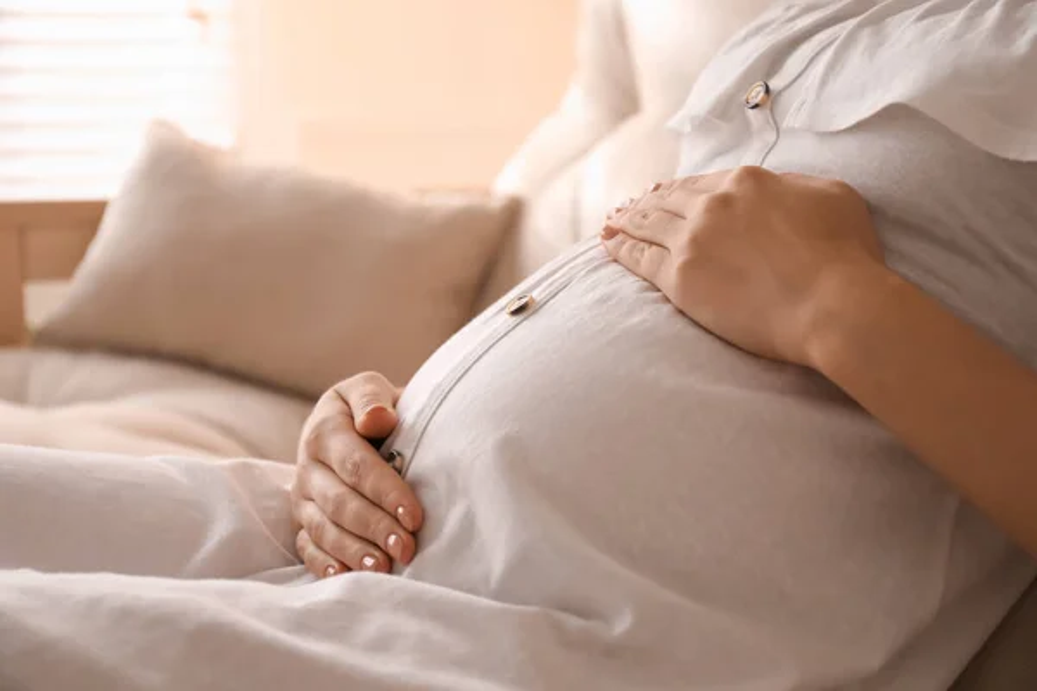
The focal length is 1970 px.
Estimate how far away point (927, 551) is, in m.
1.158
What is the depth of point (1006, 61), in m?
1.208
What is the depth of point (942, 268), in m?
1.185
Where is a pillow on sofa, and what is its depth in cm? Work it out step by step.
Position in the image: (275, 270)
Edges: (82, 266), (483, 273)
Size in the image = sqrt((483 - 82)^2 + (273 - 266)^2) = 401 px
Physical size: about 41.0 cm
Distance from the camera = focal length * physical size / size in the image = 1970 * 41.0 / 401 = 201.4 cm
